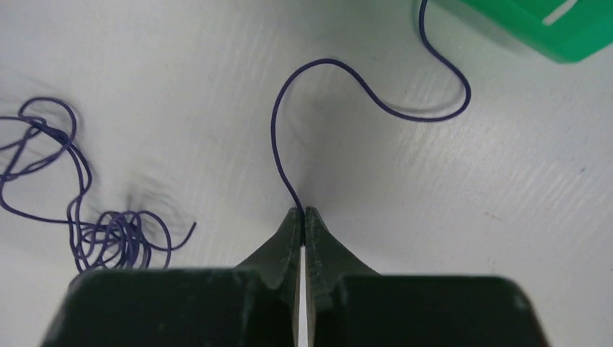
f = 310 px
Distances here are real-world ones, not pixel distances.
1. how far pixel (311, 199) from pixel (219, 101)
62 millimeters
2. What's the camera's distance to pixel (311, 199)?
150 millimeters
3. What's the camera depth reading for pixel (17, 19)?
143 millimeters
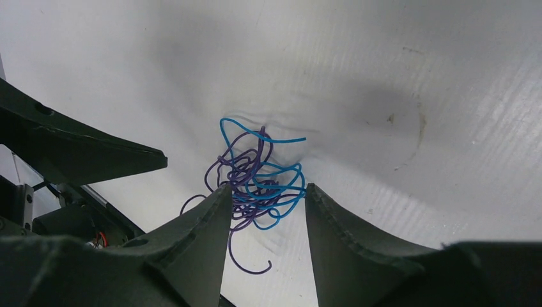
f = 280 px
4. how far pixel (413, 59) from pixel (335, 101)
47 millimeters
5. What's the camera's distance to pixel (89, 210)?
406 millimeters
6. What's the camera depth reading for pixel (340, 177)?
181 millimeters
